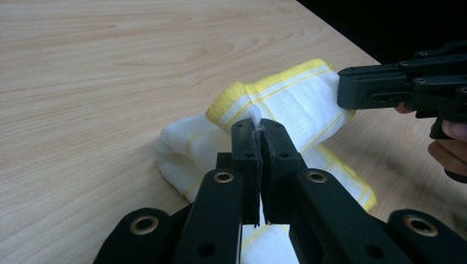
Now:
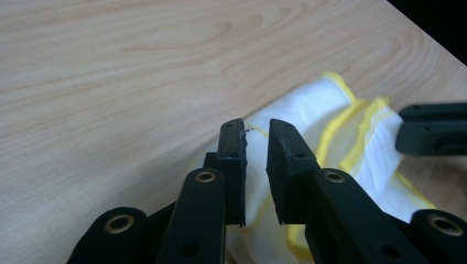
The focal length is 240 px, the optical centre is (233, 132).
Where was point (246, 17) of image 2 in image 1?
[220, 44]
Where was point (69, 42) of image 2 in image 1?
[75, 57]
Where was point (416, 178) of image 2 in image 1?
[362, 170]
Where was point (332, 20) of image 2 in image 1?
[294, 49]
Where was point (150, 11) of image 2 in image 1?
[141, 38]
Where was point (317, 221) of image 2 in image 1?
on the gripper
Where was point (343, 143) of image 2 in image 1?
hidden
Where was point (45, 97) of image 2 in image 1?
[54, 95]
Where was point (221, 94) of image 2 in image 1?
[196, 99]
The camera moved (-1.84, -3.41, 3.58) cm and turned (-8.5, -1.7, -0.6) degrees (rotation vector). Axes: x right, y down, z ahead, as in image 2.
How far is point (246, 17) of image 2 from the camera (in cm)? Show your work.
Match in image 1: (220, 44)
Lens distortion: small
With the camera's turn undone = (220, 44) rotated by (8.5, 1.7, 0.6) degrees = (228, 1)
Disparity in x = 228 - 246 = -18 px
Pixels from centre = 228 - 233 = -5 px
Depth = (focal length × move right - pixels from centre × move ahead) / disparity = (240 × (-1.84) - (-5) × 3.58) / (-18) = (-441.6 - (-17.9)) / (-18) = -423.7 / (-18) = 23.5 cm
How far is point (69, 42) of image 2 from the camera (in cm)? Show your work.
Match in image 1: (75, 57)
Lens distortion: small
With the camera's turn undone = (75, 57) rotated by (8.5, 1.7, 0.6) degrees = (77, 16)
Disparity in y = 16 - 42 = -26 px
Pixels from centre = 16 - 132 = -116 px
Depth = (focal length × move down - pixels from centre × move ahead) / disparity = (240 × (-3.41) - (-116) × 3.58) / (-26) = (-818.4 - (-415.28)) / (-26) = -403.12 / (-26) = 15.5 cm
